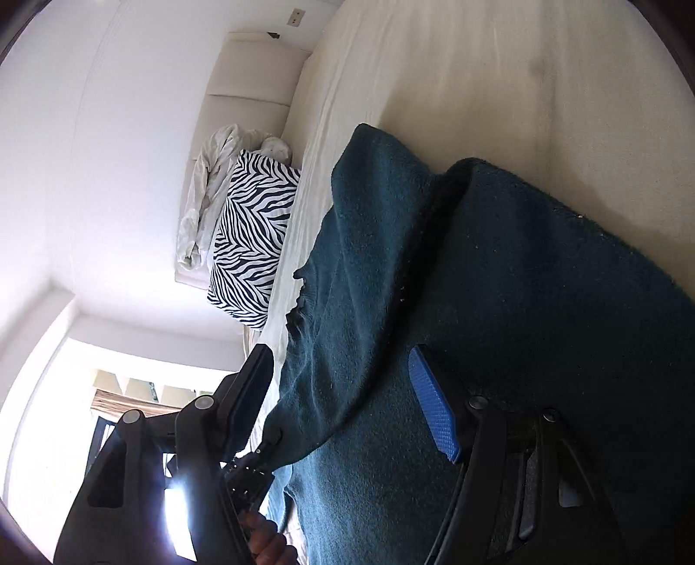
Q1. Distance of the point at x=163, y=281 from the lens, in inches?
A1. 82.9 inches

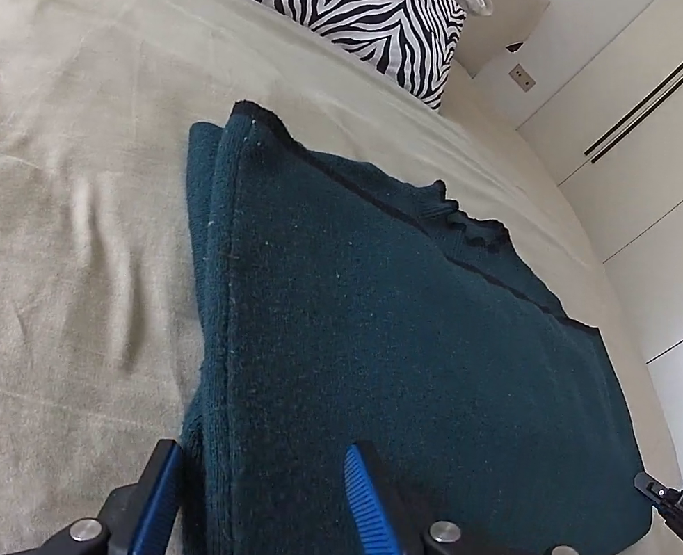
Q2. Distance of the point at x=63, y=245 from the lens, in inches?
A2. 5.3 inches

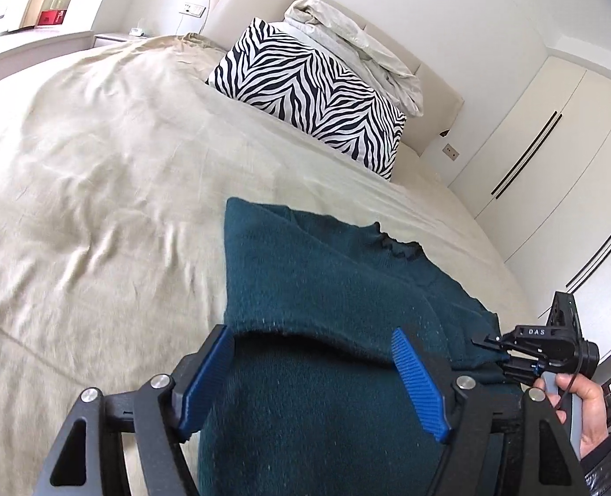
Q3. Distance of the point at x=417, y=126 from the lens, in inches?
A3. 71.3 inches

